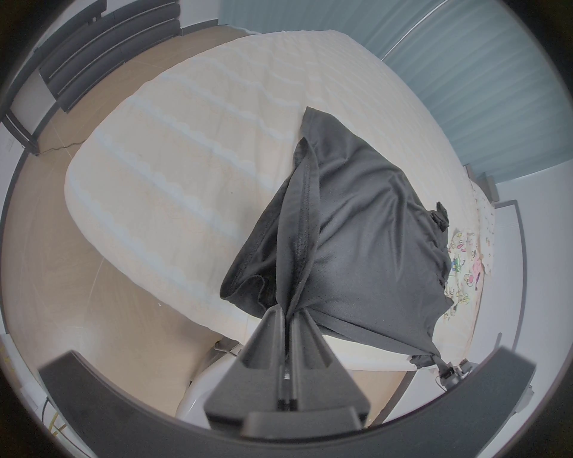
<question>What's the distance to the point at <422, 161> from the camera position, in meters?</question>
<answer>Roughly 0.379 meters.</answer>
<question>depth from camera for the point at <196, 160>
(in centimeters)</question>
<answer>16.4 centimeters from the camera.</answer>
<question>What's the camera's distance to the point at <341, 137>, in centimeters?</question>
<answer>Maybe 21.8 centimeters.</answer>
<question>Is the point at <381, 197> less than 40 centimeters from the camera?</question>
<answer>yes</answer>
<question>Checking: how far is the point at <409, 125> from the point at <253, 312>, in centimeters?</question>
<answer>My estimate is 72.7 centimeters.</answer>
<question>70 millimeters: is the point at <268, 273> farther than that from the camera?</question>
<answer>yes</answer>
